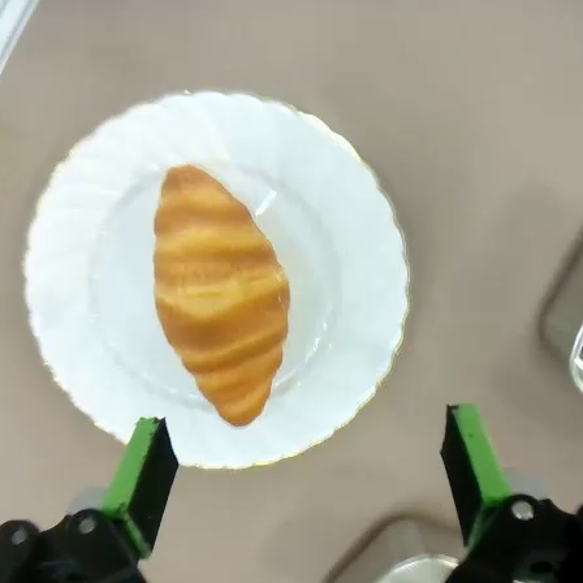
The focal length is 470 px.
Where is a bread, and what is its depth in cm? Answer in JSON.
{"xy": [221, 293], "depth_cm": 22.4}
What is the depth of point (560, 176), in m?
0.255
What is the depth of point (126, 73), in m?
0.232
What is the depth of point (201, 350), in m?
0.232
